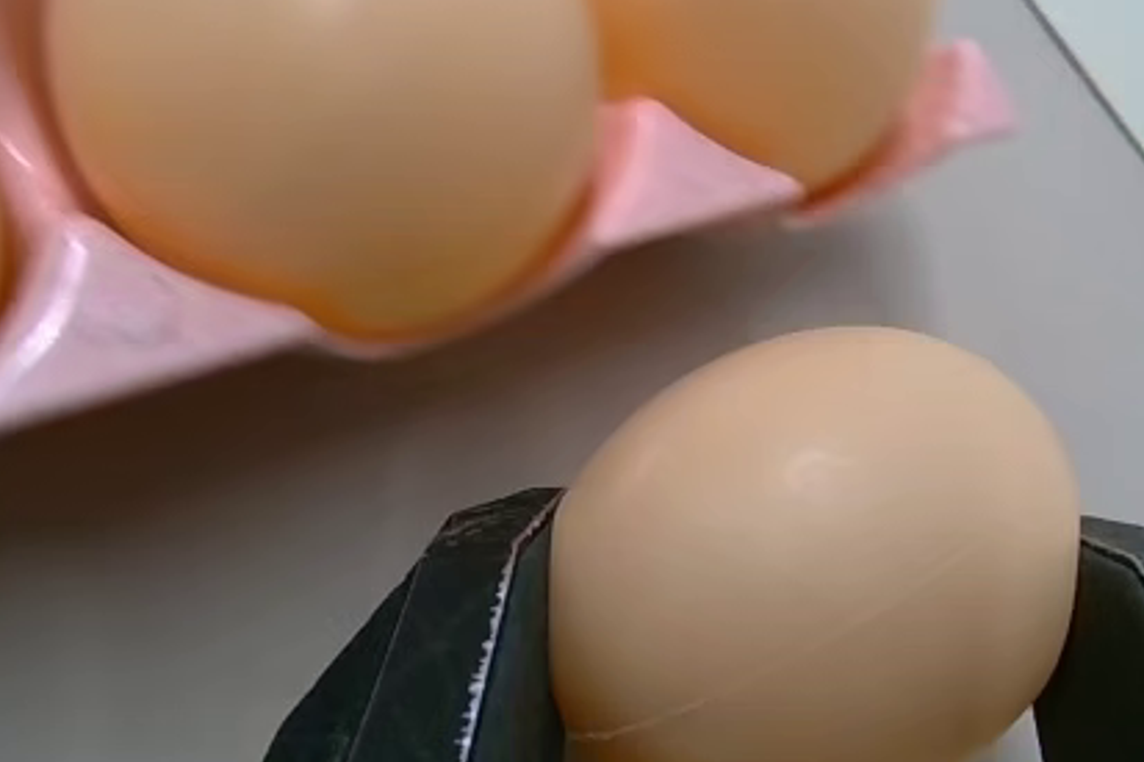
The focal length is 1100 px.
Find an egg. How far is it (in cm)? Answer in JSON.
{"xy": [815, 572], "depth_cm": 7.6}
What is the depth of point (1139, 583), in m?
0.078
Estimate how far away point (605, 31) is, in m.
0.093
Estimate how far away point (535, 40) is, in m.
0.078
